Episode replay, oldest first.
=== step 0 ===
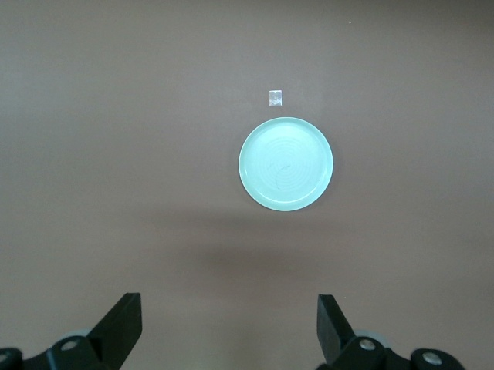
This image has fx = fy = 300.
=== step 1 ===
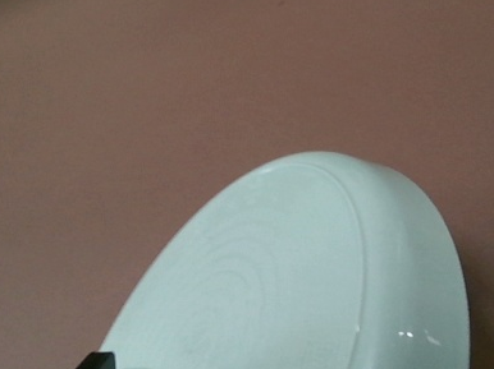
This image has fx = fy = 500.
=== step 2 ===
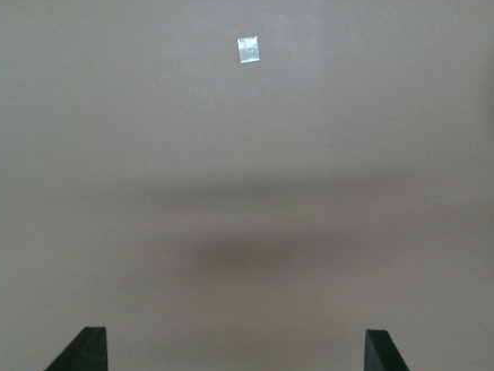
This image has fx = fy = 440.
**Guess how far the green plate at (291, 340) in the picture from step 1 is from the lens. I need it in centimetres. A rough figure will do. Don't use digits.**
Thirteen centimetres.

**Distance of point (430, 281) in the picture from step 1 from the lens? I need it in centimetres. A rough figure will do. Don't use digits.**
Twelve centimetres.

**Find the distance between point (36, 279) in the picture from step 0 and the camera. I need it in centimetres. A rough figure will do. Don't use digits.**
Sixty-six centimetres.

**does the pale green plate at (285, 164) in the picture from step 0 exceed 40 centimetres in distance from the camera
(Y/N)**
Y.

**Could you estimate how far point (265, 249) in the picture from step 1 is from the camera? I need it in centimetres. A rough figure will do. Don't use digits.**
Sixteen centimetres.

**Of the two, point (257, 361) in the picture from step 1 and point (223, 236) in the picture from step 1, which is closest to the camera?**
Point (257, 361) in the picture from step 1.

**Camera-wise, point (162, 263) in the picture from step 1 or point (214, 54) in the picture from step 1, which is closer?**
Point (162, 263) in the picture from step 1.

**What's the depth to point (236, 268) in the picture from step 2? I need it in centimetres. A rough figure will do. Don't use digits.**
Sixty centimetres.

